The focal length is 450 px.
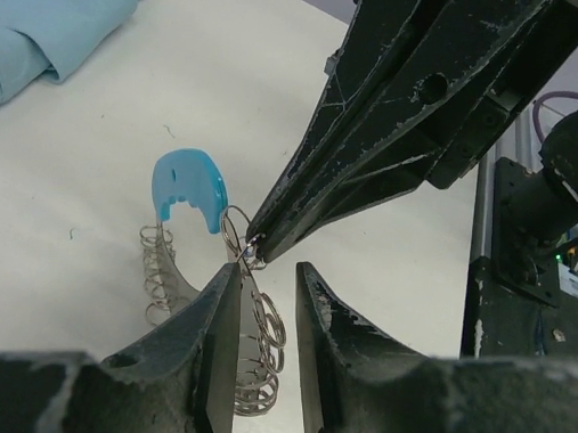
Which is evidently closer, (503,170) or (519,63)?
(519,63)

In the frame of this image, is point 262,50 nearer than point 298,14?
Yes

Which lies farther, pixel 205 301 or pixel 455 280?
pixel 455 280

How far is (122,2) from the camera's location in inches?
16.76

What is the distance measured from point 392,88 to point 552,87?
683 millimetres

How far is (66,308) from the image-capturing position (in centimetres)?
27.5

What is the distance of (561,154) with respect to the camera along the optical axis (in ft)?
1.314

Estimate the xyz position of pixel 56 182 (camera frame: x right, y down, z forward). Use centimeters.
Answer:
(-17.5, -2.5, 32.6)

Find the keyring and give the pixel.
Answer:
(188, 185)

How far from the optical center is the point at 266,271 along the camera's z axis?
344 millimetres

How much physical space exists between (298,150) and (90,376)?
124mm

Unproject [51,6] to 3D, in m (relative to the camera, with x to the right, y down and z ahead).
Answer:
(-0.210, -0.186, 0.381)

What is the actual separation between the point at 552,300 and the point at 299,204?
0.375 metres

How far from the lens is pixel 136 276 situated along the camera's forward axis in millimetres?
304

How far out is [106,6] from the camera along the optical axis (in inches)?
16.12

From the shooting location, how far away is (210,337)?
8.6 centimetres

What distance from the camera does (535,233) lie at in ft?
1.492

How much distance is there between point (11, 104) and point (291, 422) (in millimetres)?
328
